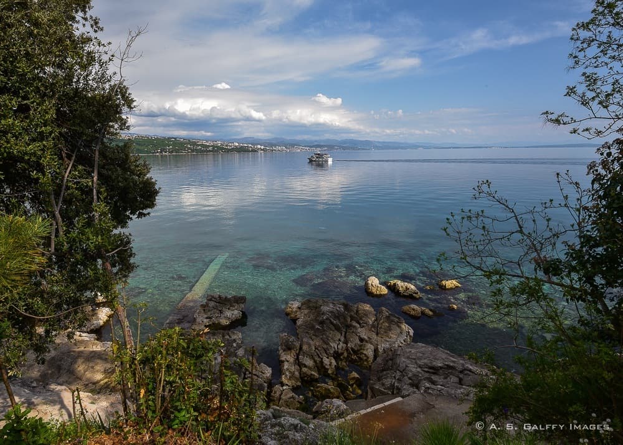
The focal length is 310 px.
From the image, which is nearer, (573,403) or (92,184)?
(573,403)

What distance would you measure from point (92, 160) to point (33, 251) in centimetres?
990

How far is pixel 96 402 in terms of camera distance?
44.5ft

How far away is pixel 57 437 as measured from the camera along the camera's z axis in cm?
629

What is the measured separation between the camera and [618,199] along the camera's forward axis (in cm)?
699

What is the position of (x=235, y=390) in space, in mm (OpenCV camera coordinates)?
(-1647, 3623, 6773)

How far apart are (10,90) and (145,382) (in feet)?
36.8

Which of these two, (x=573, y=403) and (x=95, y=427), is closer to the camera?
(x=573, y=403)

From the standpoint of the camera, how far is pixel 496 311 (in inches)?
290

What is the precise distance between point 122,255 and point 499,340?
2504 centimetres

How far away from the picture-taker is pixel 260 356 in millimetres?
20922

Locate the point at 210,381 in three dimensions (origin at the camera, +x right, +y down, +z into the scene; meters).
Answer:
(-2.20, 3.46, 6.82)

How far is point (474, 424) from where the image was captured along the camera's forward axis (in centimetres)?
981

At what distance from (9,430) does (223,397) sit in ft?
11.5

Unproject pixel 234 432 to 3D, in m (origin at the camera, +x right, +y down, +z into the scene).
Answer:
(-1.63, 4.44, 6.65)

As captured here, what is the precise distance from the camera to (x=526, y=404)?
23.4 ft

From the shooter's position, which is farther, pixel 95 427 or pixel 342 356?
pixel 342 356

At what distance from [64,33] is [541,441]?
20374 millimetres

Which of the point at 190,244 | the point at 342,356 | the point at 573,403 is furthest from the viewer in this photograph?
the point at 190,244

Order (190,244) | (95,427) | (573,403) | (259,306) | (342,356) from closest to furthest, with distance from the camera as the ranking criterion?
(573,403)
(95,427)
(342,356)
(259,306)
(190,244)

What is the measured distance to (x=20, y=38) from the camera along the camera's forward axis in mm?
10891

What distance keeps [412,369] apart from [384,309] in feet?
23.6

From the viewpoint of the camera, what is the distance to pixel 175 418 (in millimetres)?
6395
